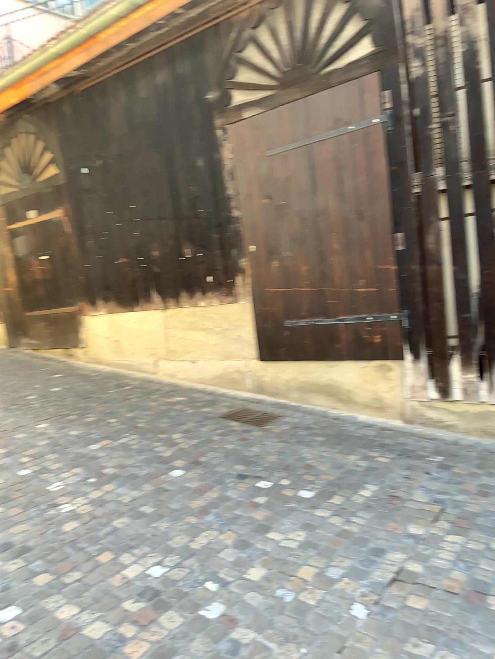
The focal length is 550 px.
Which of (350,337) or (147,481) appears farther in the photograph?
(350,337)

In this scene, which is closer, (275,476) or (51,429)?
(275,476)

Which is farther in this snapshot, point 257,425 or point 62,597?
point 257,425

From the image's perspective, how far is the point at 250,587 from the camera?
254 centimetres

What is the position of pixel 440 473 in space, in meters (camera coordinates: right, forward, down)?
(1.28, 3.66, 0.98)

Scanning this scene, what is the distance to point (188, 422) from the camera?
190 inches

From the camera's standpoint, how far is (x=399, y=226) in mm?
4414

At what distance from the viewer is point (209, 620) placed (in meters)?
2.32

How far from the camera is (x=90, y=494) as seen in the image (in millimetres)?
3498

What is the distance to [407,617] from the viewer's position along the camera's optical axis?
7.58ft

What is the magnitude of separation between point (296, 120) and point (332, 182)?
0.67 m

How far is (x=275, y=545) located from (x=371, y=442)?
5.31ft

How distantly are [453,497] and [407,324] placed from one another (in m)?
1.58

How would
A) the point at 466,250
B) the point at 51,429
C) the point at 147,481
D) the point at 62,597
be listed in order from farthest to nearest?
the point at 51,429
the point at 466,250
the point at 147,481
the point at 62,597

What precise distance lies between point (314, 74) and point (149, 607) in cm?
422

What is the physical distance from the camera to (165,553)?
283 cm

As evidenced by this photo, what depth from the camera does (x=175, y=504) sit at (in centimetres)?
335

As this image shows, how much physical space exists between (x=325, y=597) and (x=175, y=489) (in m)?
1.38

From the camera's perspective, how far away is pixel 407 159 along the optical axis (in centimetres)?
430

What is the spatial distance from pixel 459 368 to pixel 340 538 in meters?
1.97

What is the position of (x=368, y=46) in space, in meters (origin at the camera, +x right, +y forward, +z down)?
(0.96, 4.38, -2.25)

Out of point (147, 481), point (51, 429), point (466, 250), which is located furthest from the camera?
point (51, 429)

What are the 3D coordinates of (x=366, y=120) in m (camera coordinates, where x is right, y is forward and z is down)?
(0.96, 4.46, -1.68)
